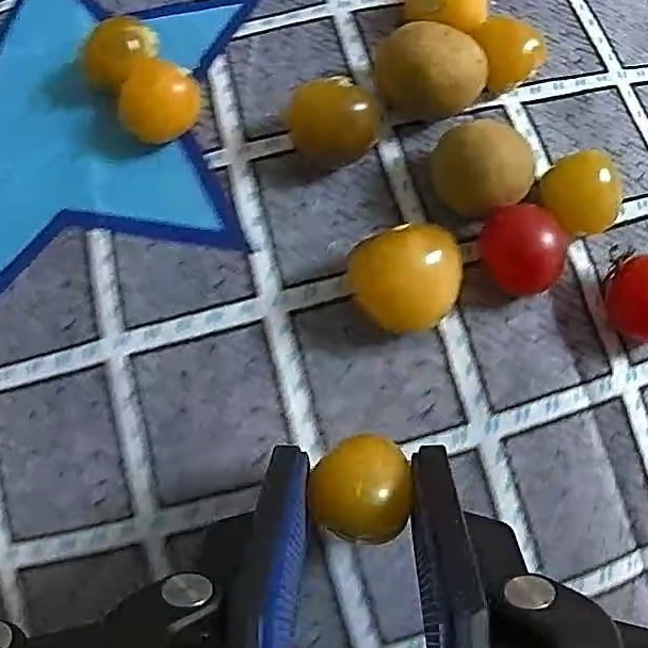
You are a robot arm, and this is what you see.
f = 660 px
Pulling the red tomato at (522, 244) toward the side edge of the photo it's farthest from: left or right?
Left.
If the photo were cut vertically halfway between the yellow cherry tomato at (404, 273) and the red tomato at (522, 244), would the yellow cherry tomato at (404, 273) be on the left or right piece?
Left.
